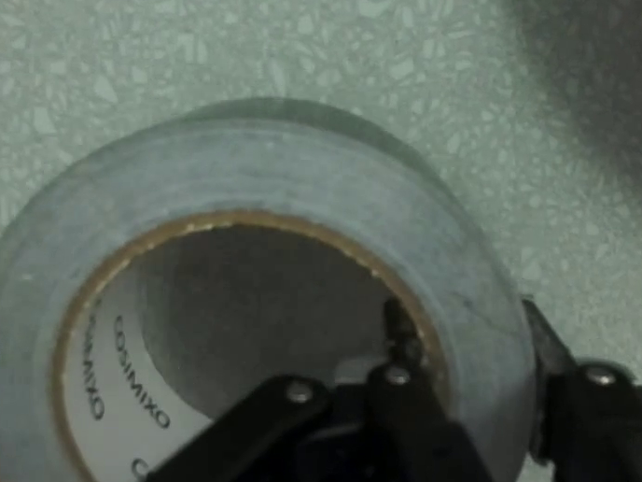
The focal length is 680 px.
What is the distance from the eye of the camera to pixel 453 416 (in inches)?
5.46

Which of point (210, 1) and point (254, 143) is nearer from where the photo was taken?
point (254, 143)

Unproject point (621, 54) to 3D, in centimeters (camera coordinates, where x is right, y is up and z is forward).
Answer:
(7.9, 4.9, 18.2)

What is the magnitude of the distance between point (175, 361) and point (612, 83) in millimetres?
151

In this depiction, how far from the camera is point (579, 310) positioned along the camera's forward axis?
0.205 m

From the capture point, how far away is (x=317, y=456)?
11.6cm

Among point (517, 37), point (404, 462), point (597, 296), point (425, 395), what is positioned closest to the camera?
point (404, 462)

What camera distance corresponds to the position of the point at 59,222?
13.3cm

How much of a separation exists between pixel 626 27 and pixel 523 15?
27 millimetres

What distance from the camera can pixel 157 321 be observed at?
0.213 meters

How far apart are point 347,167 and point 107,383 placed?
9.0cm

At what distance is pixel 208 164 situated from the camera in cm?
13.0

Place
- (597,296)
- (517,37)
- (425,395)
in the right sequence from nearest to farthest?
(425,395)
(517,37)
(597,296)

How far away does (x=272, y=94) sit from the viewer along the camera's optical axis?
19.4 centimetres

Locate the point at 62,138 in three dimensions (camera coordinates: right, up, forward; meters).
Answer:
(-0.076, 0.030, 0.204)

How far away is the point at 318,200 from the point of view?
0.130 metres

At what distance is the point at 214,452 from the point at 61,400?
5.6 centimetres

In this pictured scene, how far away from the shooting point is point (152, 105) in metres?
0.198

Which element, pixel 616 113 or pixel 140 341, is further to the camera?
pixel 140 341

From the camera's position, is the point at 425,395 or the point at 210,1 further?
the point at 210,1

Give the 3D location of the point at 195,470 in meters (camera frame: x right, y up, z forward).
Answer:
(-0.018, -0.034, 0.100)

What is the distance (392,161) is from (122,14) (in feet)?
0.336

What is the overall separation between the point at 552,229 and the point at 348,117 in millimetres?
69
